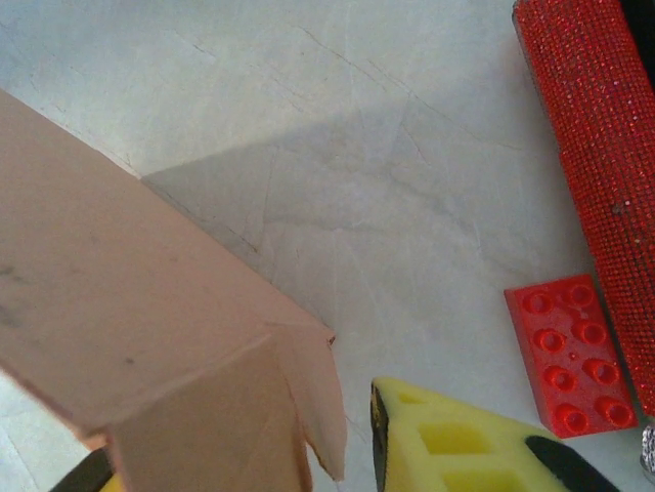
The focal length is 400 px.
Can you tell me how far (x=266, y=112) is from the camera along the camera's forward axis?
0.225m

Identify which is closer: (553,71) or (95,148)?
(553,71)

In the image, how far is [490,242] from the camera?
196 millimetres

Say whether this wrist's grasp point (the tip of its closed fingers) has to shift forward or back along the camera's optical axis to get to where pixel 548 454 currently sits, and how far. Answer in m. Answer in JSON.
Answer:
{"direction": "back", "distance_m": 0.033}

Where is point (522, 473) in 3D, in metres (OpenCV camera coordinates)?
(0.028, 0.032, 0.056)

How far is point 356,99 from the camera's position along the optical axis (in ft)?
0.709

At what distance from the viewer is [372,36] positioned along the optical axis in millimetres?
218

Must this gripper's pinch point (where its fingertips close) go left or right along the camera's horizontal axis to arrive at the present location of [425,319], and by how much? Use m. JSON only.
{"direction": "right", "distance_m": 0.049}

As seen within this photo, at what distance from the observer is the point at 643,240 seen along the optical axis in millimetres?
149

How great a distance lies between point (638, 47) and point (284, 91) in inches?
6.38

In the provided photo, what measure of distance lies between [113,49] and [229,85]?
0.085 meters

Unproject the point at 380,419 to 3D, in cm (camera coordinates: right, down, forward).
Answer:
(1.2, 3.5, 8.3)

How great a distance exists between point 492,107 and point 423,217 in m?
0.066

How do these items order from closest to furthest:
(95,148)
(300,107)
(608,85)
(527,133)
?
(608,85) → (527,133) → (300,107) → (95,148)

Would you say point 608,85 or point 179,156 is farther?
point 179,156

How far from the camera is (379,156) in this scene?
8.29 inches

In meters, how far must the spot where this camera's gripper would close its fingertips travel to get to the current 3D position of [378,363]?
0.113

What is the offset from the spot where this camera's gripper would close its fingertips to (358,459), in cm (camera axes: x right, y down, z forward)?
(1.6, 7.0, 10.5)

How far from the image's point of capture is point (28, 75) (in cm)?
26.0

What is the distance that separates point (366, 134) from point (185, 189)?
0.350 feet

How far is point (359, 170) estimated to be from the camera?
0.695ft

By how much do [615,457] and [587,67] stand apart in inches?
6.64

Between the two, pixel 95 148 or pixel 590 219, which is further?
pixel 95 148

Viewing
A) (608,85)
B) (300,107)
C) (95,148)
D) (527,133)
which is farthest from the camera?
(95,148)

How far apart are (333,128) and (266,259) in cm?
7.9

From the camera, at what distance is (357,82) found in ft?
0.711

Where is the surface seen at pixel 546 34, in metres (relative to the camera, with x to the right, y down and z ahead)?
(0.096, -0.091, 0.171)
